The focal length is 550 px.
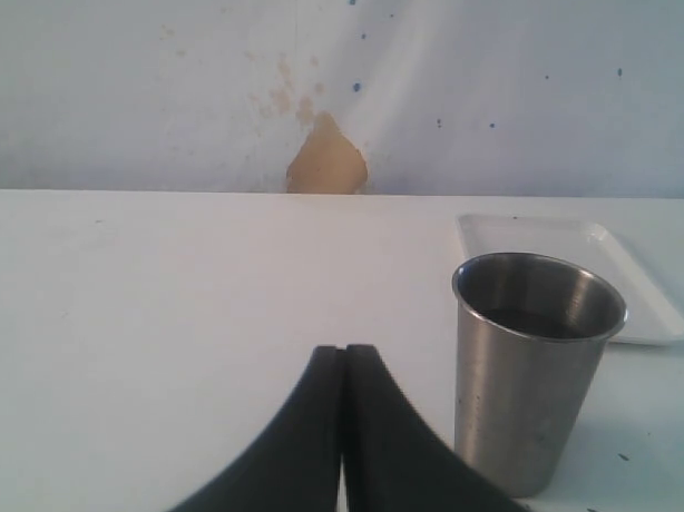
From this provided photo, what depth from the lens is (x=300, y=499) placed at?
0.07 meters

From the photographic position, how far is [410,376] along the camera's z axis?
0.42 meters

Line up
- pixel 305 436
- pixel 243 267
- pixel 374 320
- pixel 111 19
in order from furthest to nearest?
pixel 111 19 > pixel 243 267 > pixel 374 320 > pixel 305 436

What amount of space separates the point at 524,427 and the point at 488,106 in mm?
535

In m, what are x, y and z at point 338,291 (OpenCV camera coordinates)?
(-0.004, 0.033, 0.522)

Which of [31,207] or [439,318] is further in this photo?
[31,207]

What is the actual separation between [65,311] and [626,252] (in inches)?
21.80

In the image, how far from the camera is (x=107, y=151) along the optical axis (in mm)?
738

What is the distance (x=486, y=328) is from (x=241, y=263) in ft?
1.12

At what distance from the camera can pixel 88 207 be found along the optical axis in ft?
2.21

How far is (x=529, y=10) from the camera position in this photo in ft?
2.22

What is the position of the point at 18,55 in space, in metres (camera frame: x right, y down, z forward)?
(-0.400, -0.249, 0.669)

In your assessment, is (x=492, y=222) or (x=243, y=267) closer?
(x=243, y=267)

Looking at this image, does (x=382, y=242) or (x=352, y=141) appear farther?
(x=352, y=141)

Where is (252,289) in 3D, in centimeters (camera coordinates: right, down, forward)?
(-8.5, 3.2, 52.0)

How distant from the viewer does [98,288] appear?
1.683ft

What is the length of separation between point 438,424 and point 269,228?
0.33m

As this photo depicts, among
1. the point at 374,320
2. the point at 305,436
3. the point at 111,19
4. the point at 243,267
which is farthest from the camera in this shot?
the point at 111,19

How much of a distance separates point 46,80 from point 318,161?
36.0cm

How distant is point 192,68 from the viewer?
69.1 cm

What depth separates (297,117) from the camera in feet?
2.39

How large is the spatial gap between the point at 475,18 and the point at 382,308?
410 millimetres

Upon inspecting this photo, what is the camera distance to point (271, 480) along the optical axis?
69 millimetres
